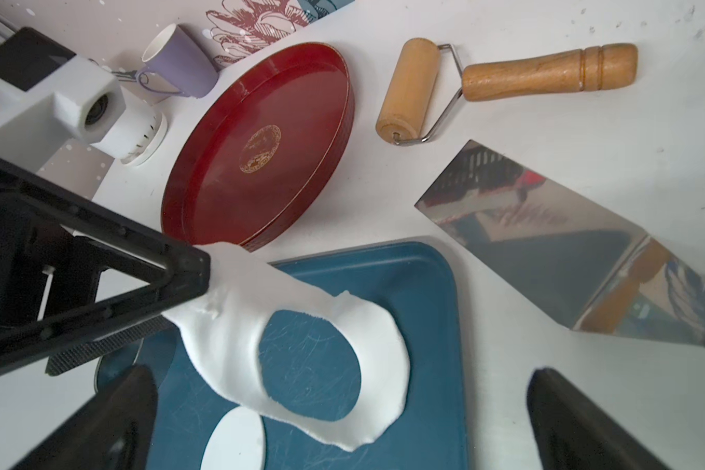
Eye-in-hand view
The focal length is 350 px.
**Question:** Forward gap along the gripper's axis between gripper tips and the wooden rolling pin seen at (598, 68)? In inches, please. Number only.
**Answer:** 7.3

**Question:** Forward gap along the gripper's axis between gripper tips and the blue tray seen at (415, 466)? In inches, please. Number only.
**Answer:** 1.9

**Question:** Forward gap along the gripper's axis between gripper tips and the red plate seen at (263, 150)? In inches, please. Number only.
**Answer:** 14.1

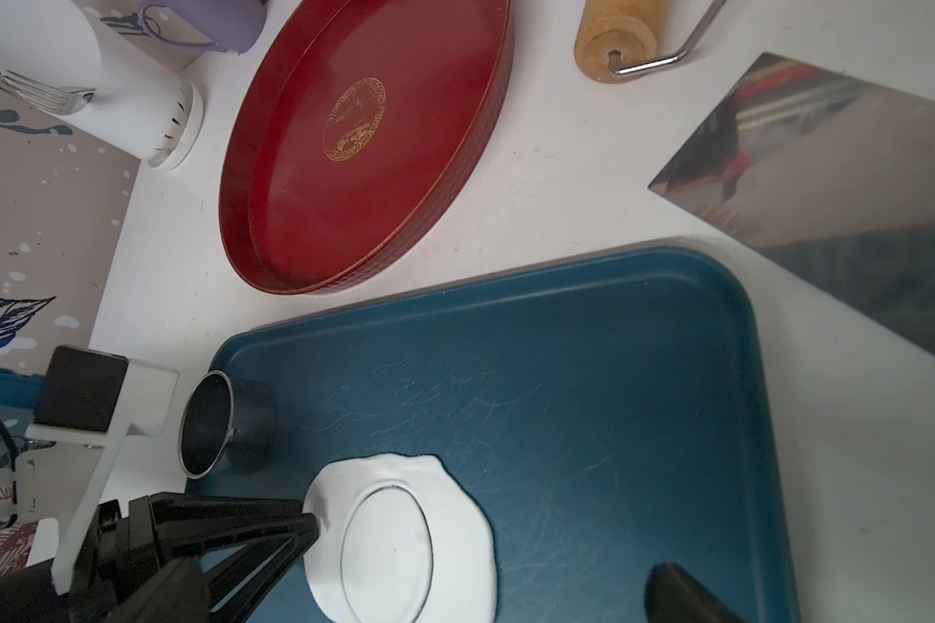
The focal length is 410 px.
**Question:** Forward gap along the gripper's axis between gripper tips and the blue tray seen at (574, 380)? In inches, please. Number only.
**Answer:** 4.2

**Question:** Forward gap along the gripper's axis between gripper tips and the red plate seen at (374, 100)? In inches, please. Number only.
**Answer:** 12.6

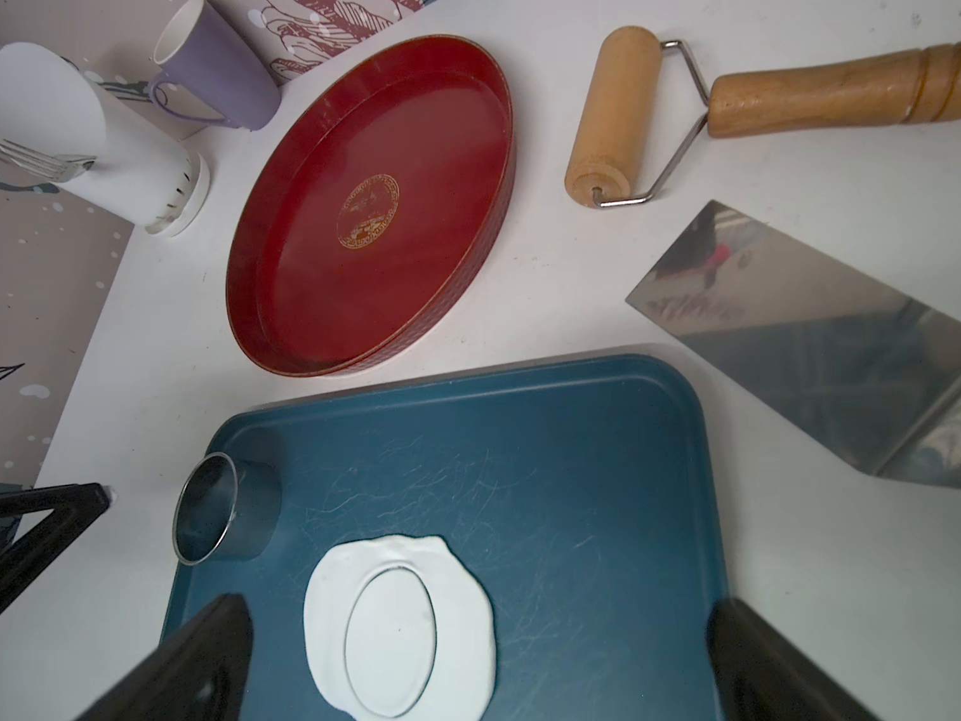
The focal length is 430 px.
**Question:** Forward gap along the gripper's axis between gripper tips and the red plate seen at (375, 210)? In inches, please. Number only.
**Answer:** 13.0

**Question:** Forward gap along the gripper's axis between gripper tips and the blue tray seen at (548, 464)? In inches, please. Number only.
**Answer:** 5.0

